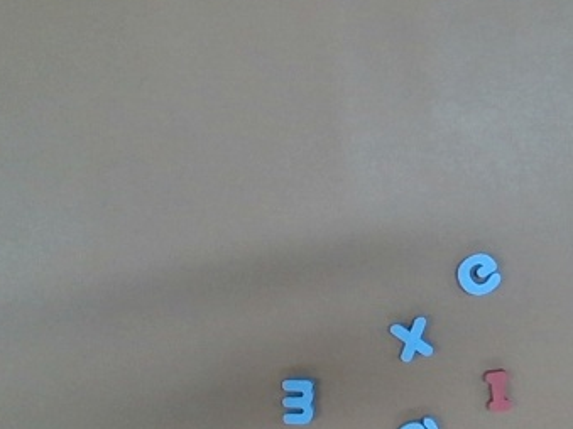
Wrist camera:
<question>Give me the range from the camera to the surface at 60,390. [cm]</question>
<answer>I'd estimate 55.6 cm.</answer>
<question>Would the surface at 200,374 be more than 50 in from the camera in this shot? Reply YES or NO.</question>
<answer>NO</answer>
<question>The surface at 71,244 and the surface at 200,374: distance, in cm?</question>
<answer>About 14.6 cm apart.</answer>
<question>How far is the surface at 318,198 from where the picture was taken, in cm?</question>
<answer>It's about 51.3 cm away.</answer>
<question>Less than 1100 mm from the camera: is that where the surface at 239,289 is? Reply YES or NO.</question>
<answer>YES</answer>
